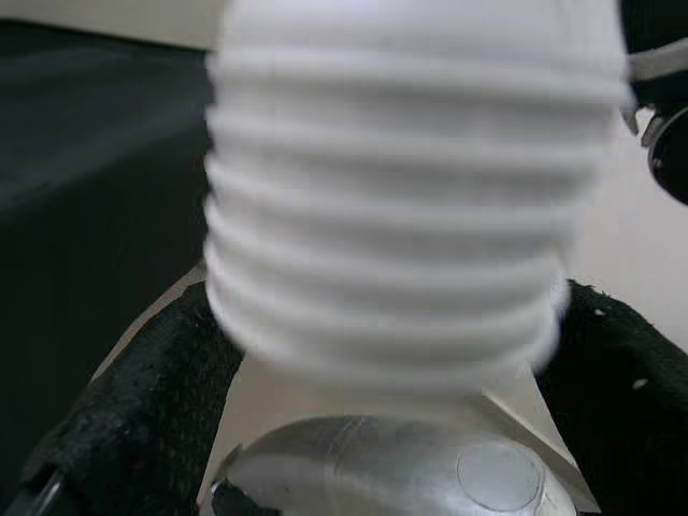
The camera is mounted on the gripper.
- Compute the depth of pixel column 202, row 340 in camera coordinates.
A: 71 mm
B: 43 mm
- A: 71 mm
- For this image, determine the depth of pixel column 613, row 398.
A: 67 mm
B: 35 mm
C: 128 mm
D: 18 mm
- A: 67 mm
- Compute the depth of pixel column 640, row 433 in camera coordinates.
A: 183 mm
B: 316 mm
C: 61 mm
D: 106 mm
- C: 61 mm
- Depth reading at pixel column 202, row 298?
A: 165 mm
B: 75 mm
- B: 75 mm
